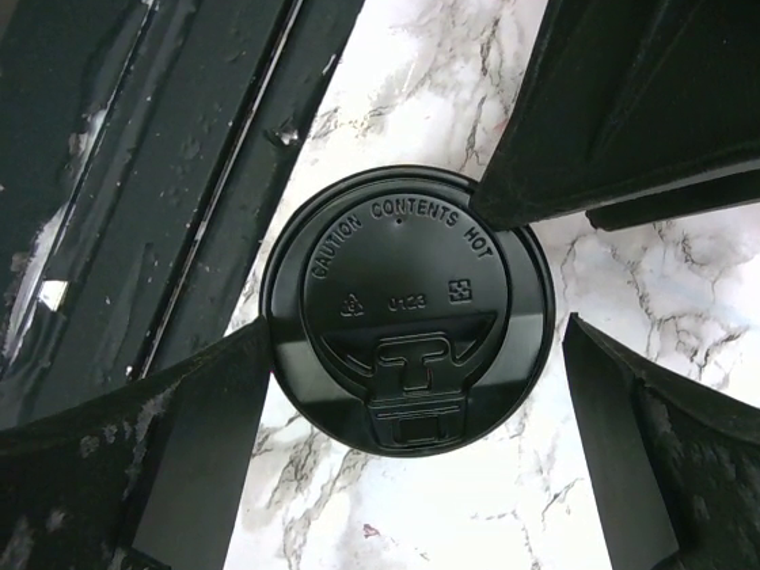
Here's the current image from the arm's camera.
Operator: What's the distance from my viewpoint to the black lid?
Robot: Approximately 149 millimeters.
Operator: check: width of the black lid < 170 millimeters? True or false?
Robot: True
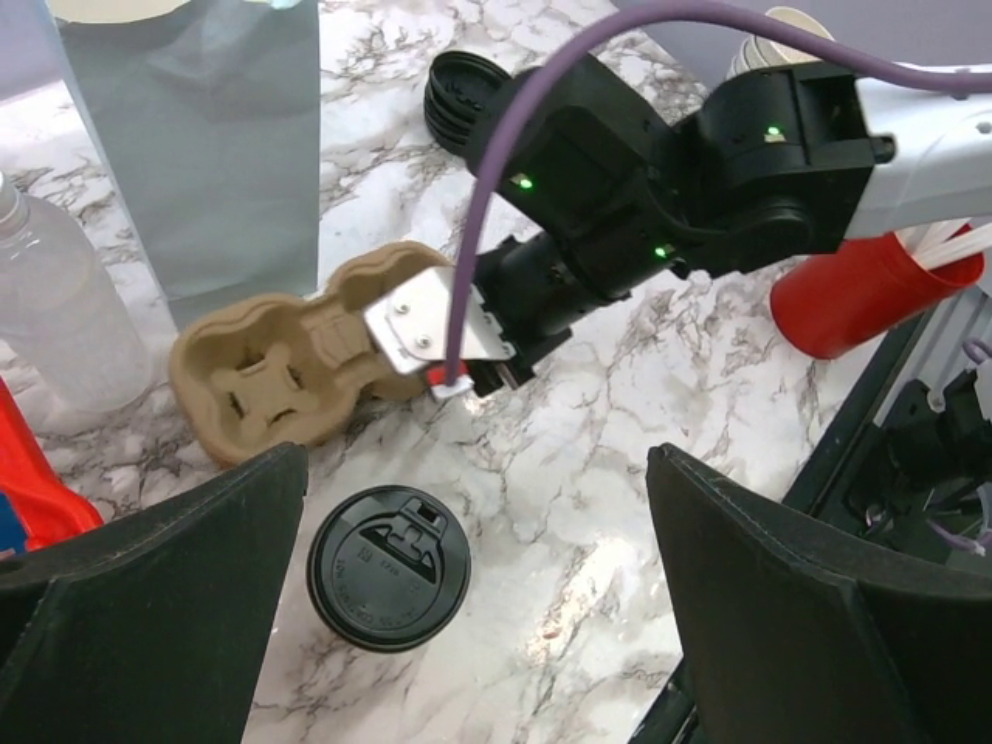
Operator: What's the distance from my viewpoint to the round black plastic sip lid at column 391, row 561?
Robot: Approximately 330 millimeters.
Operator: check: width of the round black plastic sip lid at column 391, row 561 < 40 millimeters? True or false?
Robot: False
